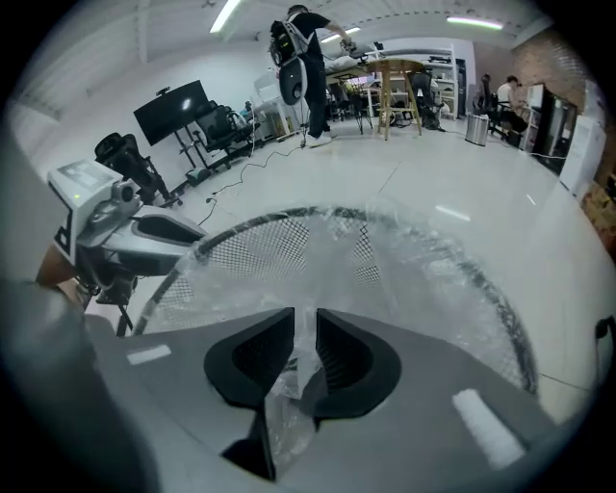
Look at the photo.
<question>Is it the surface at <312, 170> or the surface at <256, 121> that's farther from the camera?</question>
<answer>the surface at <256, 121></answer>
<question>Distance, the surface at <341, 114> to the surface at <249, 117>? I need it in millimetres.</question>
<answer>2323 mm</answer>
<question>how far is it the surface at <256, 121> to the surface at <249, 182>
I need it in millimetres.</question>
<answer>2225 mm</answer>
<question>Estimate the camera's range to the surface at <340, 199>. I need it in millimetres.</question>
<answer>581 mm</answer>
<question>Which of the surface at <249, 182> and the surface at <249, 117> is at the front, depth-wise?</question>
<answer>the surface at <249, 182></answer>
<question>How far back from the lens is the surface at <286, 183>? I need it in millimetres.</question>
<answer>856 mm</answer>
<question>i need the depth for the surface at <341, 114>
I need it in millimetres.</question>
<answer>3012 mm</answer>
